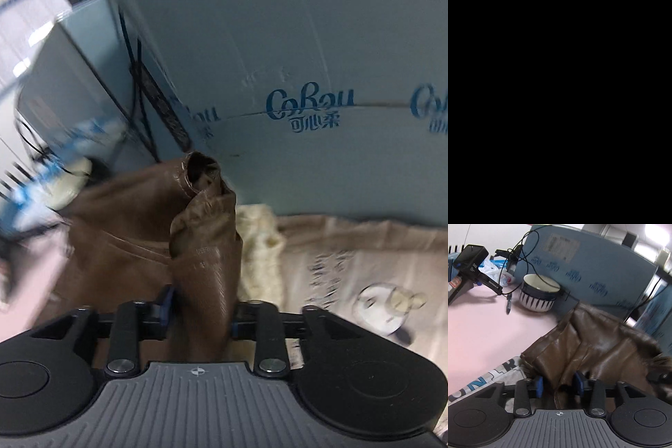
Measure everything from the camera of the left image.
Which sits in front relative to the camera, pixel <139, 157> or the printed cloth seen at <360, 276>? The printed cloth seen at <360, 276>.
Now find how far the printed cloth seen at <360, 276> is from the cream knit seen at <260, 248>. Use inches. 4 inches.
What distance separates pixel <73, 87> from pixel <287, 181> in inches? 10 inches.
